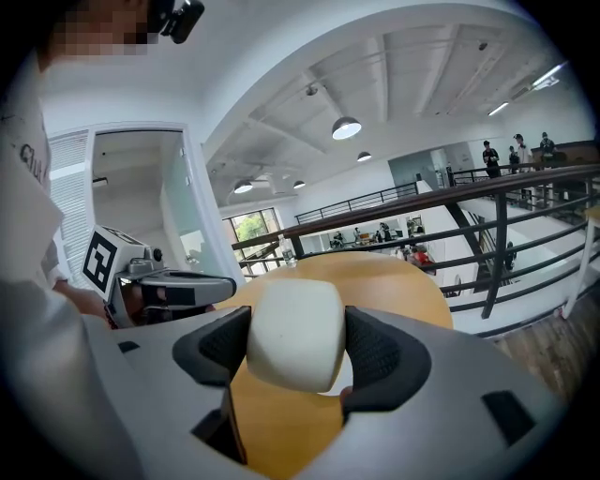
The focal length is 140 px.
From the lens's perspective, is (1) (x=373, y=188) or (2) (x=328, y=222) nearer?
(2) (x=328, y=222)

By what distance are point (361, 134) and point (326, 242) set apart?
485.6 cm

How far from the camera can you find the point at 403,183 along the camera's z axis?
4541 millimetres

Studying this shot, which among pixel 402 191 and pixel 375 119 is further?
pixel 402 191

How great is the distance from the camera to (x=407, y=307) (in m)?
0.305

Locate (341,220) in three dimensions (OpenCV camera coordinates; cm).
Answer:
(25.8, -9.1, 82.6)

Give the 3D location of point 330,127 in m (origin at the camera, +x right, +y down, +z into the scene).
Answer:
(0.979, -3.360, 3.672)

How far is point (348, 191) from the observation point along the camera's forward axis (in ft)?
18.449

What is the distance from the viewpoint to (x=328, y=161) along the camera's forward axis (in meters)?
5.473

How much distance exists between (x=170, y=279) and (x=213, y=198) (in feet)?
4.561

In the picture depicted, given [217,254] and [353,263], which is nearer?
[353,263]

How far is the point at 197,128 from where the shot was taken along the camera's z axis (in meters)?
1.096

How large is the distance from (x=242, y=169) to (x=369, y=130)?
487.6cm

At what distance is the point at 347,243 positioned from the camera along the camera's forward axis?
6.457m

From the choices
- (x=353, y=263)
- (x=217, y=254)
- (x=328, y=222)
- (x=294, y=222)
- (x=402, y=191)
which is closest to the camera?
(x=353, y=263)

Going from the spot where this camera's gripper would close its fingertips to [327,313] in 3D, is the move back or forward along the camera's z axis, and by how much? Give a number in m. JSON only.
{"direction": "back", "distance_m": 0.036}

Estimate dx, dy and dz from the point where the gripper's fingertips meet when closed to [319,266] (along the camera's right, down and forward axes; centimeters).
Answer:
(12.4, 12.3, 68.5)

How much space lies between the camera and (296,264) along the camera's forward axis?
946 millimetres

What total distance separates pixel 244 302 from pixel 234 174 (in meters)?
4.707

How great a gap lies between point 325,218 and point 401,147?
18.981 feet

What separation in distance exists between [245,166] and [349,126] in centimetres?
344.1

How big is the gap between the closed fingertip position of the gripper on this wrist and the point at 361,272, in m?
0.555

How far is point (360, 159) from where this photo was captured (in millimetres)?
4203

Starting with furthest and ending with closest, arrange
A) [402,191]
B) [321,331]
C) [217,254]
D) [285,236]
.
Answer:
[402,191] → [217,254] → [285,236] → [321,331]

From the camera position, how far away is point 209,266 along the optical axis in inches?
51.89

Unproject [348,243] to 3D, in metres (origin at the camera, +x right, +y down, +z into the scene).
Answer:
(2.340, 0.345, 6.457)

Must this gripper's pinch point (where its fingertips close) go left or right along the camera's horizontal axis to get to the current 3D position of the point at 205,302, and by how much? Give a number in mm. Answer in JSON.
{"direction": "left", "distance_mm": 93}
